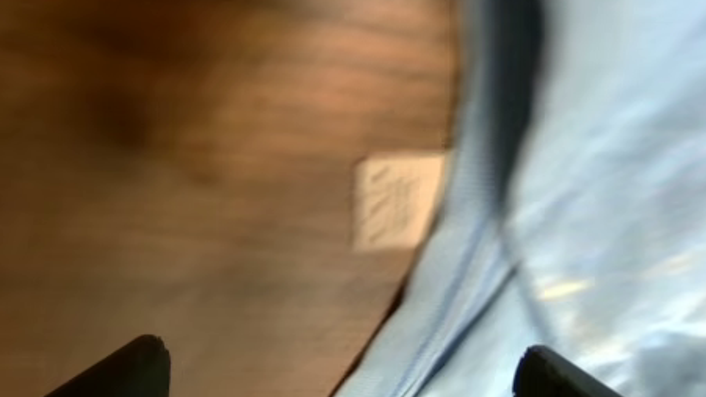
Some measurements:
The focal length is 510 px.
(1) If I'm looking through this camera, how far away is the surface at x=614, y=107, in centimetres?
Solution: 13.5 cm.
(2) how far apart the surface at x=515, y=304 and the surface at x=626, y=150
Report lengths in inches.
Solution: 2.2 in.
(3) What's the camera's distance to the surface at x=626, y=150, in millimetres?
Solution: 142 mm.
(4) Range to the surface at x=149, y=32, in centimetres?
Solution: 10.9 cm.
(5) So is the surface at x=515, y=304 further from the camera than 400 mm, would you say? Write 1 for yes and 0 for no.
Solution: 0
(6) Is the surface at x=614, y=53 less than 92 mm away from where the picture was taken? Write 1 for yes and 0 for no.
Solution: 0
